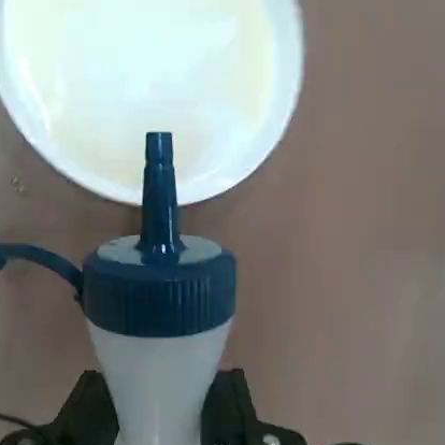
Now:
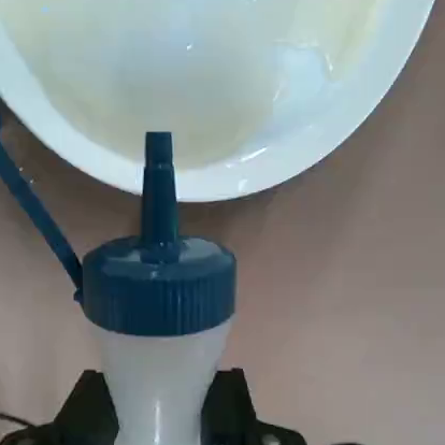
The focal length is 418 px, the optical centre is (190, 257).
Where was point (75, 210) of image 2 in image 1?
[55, 223]
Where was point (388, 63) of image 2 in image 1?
[279, 115]
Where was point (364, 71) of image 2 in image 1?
[265, 121]
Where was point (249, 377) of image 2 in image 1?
hidden
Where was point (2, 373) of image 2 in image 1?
out of view
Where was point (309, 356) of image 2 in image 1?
[270, 390]
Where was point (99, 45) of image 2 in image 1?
[80, 98]
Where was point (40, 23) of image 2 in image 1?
[41, 80]
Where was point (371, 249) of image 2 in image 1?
[304, 275]
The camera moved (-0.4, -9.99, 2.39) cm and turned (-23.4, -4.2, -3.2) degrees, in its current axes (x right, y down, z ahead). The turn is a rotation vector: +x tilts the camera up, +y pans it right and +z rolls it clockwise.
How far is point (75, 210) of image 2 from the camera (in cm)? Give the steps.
Same point in image 1: (55, 223)
Lens distortion: small
With the camera's turn undone = (55, 223) rotated by (23.4, 4.2, 3.2) degrees = (81, 29)
Parallax in y = 29 - 210 = -181 px
Pixels from centre = 29 - 257 = -228 px
Depth = (focal length · move down - pixels from centre · move ahead) / parallax = (418 · (-9.99) - (-228) · 2.39) / (-181) = (-4175.82 - (-544.92)) / (-181) = -3630.9 / (-181) = 20.1 cm
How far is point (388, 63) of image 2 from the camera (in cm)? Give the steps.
Same point in image 1: (279, 115)
Lens distortion: small
With the camera's turn undone = (279, 115) rotated by (23.4, 4.2, 3.2) degrees = (358, -120)
Parallax in y = -120 - 63 = -183 px
Pixels from centre = -120 - 257 = -377 px
Depth = (focal length · move down - pixels from centre · move ahead) / parallax = (418 · (-9.99) - (-377) · 2.39) / (-183) = (-4175.82 - (-901.03)) / (-183) = -3274.79 / (-183) = 17.9 cm
